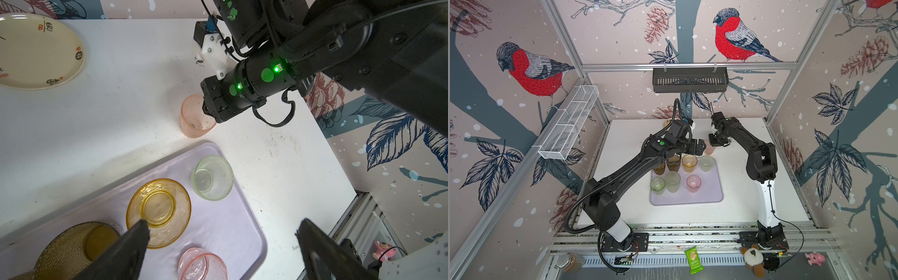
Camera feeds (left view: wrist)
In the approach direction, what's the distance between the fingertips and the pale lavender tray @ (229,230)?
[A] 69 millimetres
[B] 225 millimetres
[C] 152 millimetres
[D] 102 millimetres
[C]

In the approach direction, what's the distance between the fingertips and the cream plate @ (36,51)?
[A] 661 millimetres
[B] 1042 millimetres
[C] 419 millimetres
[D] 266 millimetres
[D]

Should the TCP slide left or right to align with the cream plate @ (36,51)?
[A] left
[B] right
[A]

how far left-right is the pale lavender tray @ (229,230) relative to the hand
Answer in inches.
right: 0.6 inches

